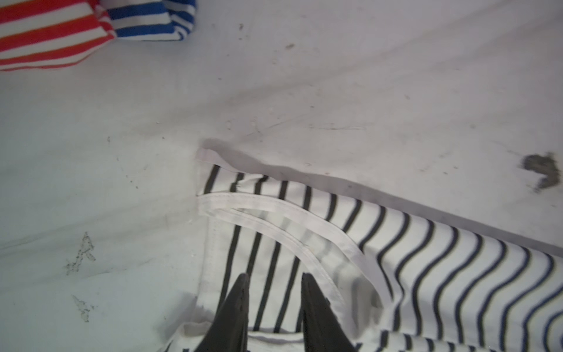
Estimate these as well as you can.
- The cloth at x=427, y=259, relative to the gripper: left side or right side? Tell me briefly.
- I'd say right.
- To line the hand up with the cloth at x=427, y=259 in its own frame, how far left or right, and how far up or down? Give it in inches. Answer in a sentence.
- It's 4.6 inches to the right and 1.4 inches down in the gripper's frame.
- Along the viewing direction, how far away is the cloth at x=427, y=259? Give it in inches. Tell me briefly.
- Somewhere near 6.0 inches.
